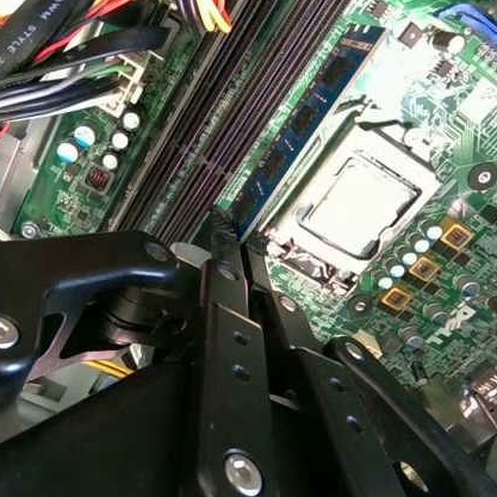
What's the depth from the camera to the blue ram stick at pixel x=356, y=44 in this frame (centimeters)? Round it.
about 15 centimeters

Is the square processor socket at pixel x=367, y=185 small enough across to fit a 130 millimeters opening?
yep

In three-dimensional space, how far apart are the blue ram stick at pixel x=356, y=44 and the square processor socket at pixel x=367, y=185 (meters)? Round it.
about 0.05 meters

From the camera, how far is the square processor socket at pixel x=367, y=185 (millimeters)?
about 186 millimeters

